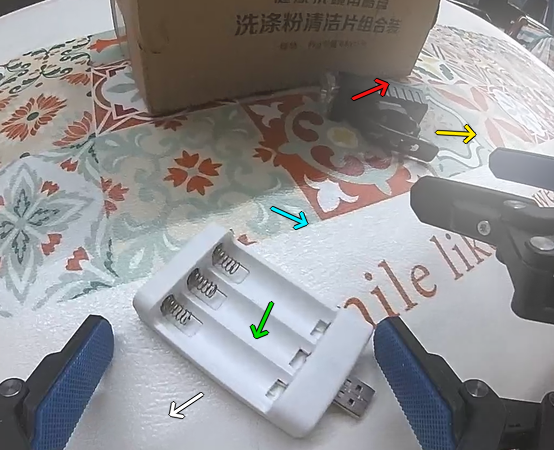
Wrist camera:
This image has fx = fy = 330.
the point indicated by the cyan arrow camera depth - 15 cm
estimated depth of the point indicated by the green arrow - 11 cm
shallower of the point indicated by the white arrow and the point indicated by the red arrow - the point indicated by the white arrow
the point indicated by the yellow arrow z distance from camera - 23 cm
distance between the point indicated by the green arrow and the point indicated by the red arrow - 17 cm
